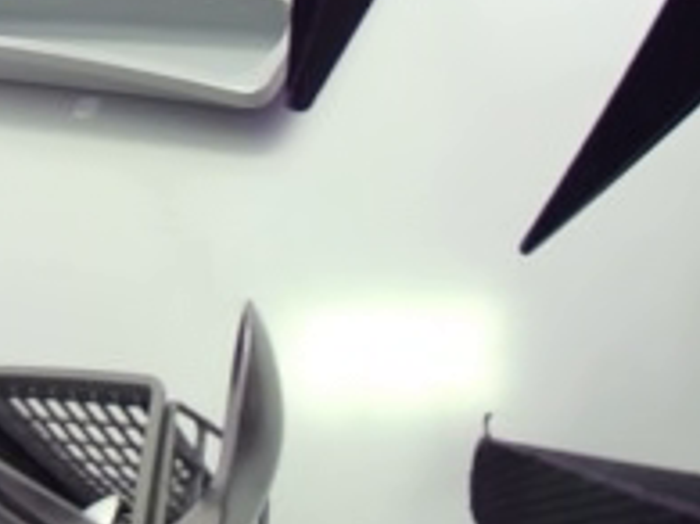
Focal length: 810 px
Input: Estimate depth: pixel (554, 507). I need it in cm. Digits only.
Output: 8.7
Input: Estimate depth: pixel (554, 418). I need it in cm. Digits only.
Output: 32.2
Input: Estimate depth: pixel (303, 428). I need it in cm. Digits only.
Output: 33.5
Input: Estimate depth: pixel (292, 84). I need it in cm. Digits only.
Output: 21.7
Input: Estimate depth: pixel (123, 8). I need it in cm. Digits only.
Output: 51.6
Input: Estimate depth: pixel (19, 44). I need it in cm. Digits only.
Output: 46.1
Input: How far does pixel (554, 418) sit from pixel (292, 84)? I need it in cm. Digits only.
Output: 18.3
